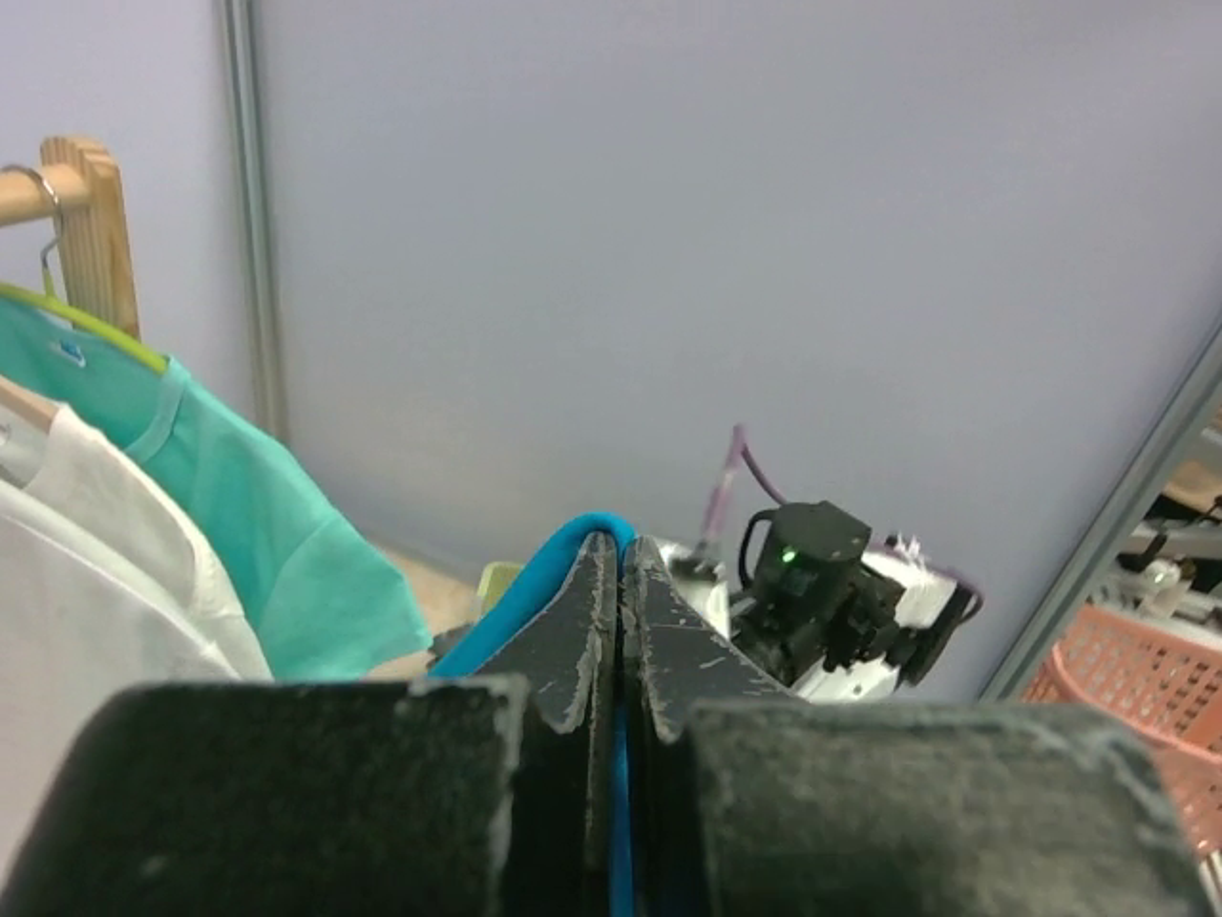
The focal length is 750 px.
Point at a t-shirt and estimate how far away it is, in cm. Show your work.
Location: (333, 610)
Opposite edges: (73, 331), (374, 664)
Apparent span = √((374 - 73)² + (664 - 331)²) = 449 px
True span ≈ 31.0 cm
Depth = focal length × true span / apparent span = 750 × 31.0 / 449 = 51.8 cm
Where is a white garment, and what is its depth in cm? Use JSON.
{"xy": [90, 631], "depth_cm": 38.0}
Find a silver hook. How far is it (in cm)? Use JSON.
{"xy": [31, 172], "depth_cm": 44.3}
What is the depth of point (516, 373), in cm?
91.3
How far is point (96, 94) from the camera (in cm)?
73.0
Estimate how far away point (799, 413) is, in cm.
80.6
